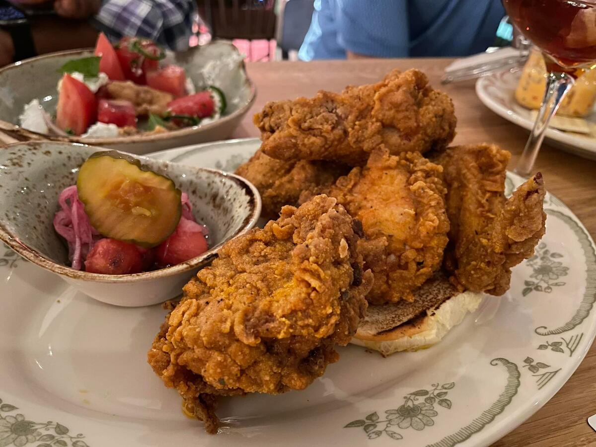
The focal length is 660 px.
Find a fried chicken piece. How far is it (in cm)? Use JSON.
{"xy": [266, 310], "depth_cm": 25.7}
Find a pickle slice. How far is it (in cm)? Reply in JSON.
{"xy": [128, 199], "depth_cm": 32.0}
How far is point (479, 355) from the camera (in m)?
0.31
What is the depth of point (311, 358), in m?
0.27
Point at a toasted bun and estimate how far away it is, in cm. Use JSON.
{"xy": [416, 319], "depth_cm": 31.4}
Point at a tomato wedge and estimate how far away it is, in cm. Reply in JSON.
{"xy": [75, 106], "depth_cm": 50.9}
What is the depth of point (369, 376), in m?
0.30
